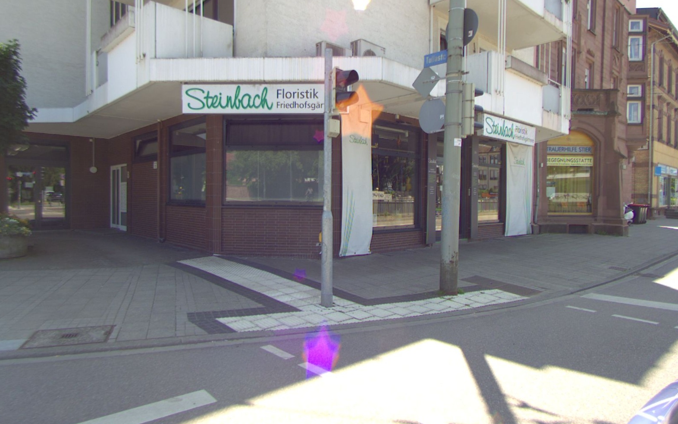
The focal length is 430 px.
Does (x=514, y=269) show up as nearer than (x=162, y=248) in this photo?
Yes

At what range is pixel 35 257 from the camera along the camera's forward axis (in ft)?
27.7

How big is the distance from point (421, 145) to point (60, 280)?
341 inches

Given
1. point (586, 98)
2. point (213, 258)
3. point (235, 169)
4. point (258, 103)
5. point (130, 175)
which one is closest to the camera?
point (258, 103)

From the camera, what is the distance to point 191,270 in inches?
300

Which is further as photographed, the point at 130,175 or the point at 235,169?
the point at 130,175

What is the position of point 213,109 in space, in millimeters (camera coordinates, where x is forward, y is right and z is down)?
(7475, -2254, -1765)

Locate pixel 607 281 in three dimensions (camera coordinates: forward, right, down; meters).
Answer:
(8.70, 5.13, 1.28)

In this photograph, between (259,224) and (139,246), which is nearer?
(259,224)

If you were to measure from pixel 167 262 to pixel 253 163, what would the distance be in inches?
110

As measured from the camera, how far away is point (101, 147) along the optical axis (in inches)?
580

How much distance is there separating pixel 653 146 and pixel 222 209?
105ft

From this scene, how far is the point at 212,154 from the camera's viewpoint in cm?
936

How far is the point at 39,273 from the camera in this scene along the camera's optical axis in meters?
7.01

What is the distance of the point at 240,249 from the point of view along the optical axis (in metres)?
9.44

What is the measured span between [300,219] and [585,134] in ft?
45.4

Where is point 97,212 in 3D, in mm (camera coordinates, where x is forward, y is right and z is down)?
(14752, -8673, 21)

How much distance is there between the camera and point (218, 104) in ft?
24.5

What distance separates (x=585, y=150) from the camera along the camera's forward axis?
1774 cm

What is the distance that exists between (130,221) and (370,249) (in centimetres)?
806

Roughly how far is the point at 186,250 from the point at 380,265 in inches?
180

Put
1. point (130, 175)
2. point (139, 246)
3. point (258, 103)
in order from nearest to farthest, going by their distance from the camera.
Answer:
point (258, 103)
point (139, 246)
point (130, 175)

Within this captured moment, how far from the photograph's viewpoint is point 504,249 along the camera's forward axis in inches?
463
